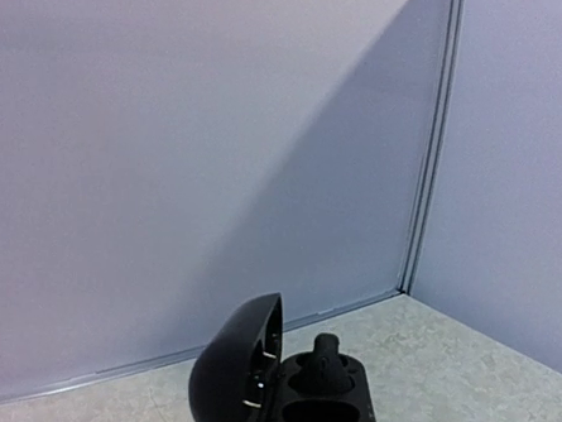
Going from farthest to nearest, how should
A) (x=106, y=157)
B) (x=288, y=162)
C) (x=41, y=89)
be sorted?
(x=288, y=162) → (x=106, y=157) → (x=41, y=89)

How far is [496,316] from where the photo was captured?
2.914 feet

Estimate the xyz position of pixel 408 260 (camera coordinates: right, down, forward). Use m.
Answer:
(0.331, 0.129, 1.080)

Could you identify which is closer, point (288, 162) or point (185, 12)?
point (185, 12)

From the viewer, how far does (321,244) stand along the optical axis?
0.865 meters

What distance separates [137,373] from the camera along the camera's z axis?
63.0 centimetres

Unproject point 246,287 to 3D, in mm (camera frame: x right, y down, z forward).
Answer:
(-63, 139, 775)

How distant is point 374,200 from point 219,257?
15.40 inches

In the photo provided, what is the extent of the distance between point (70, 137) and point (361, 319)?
66.9 centimetres

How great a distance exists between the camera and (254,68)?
660 mm

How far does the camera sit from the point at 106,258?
595mm

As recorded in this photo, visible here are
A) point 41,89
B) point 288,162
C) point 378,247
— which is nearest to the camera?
point 41,89

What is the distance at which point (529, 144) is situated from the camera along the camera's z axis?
2.656 feet

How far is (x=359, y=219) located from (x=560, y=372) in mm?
573

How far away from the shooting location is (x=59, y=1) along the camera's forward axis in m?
0.455

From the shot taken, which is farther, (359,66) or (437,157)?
(437,157)

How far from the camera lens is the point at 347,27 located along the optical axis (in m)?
0.748

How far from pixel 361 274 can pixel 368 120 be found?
35.9 centimetres

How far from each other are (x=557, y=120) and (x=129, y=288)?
872 mm

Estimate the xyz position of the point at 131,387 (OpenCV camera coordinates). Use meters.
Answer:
(-0.231, 0.265, 0.593)

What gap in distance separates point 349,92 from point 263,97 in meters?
0.198

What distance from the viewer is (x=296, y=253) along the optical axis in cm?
83.1

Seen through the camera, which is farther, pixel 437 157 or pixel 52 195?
pixel 437 157
